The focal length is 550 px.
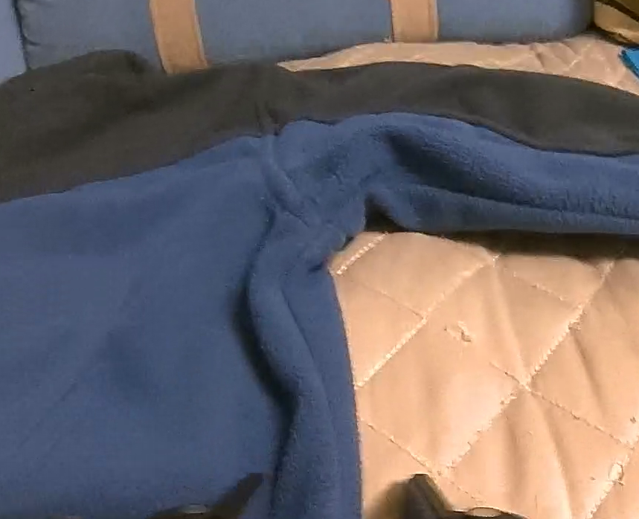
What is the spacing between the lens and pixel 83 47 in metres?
0.484

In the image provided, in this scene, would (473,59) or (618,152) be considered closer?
(618,152)

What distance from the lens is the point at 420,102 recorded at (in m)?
0.304

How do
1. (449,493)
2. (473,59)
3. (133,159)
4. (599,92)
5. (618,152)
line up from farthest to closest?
(473,59)
(133,159)
(599,92)
(618,152)
(449,493)

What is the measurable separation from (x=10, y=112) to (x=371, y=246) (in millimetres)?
358

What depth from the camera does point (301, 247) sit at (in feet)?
0.677

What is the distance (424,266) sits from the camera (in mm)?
223

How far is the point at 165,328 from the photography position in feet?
0.659

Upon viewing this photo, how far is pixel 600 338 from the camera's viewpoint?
182 millimetres

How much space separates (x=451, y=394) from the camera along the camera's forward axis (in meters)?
0.172

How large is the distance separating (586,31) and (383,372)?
45.0 cm

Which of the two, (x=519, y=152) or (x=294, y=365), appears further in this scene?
(x=519, y=152)

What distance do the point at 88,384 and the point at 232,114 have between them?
231 millimetres

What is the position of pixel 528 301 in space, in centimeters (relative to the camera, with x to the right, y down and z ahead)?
(7.9, 1.4, 20.2)

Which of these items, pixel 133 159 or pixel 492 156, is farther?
pixel 133 159

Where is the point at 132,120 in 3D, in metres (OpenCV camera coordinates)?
(-0.134, -0.105, 0.384)

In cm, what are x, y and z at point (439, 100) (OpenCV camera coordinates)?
(6.5, -9.1, 30.1)

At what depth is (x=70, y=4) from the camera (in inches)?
18.39

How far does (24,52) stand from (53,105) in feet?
0.577

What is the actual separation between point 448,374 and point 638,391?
0.217 ft

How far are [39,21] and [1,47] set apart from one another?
0.058m

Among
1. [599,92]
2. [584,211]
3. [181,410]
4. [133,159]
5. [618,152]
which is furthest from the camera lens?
[133,159]

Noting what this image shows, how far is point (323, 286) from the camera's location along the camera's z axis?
203 millimetres
